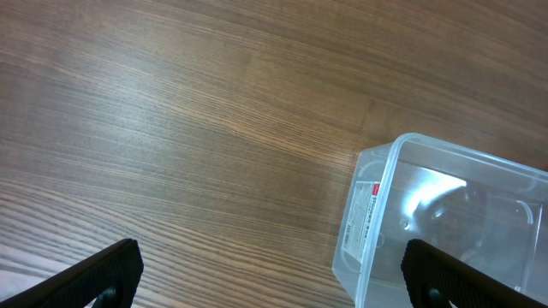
Question: Is the container located at (438, 192) still farther away than 0.37 meters along the line the tool tip is pointing? Return a boolean.
Answer: False

Question: How far to the side of the end effector does the container located at (438, 192) lie (m)?
Answer: Around 0.221 meters right.

